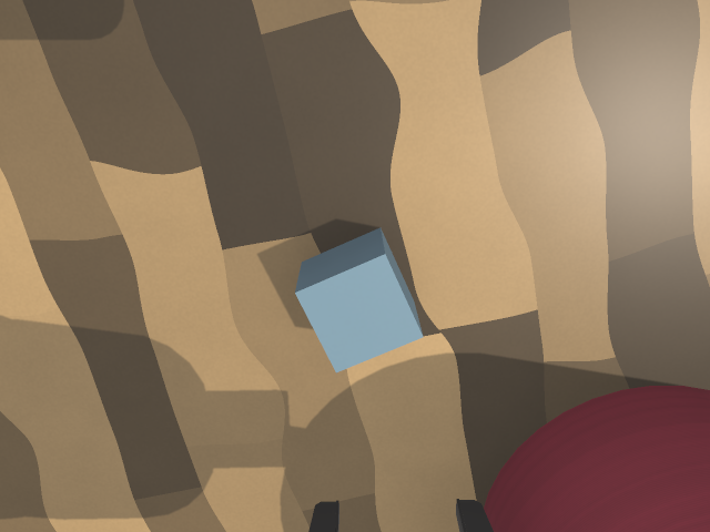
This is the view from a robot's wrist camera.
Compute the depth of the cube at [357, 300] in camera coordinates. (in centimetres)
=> Somewhere near 13.1 centimetres.
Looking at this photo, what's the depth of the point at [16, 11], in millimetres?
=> 131 millimetres.
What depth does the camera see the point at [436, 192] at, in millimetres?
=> Approximately 144 millimetres.
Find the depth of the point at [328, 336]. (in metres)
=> Roughly 0.133 metres.
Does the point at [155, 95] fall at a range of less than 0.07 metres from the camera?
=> No
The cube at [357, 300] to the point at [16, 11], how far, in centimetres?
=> They're about 9.1 centimetres apart.
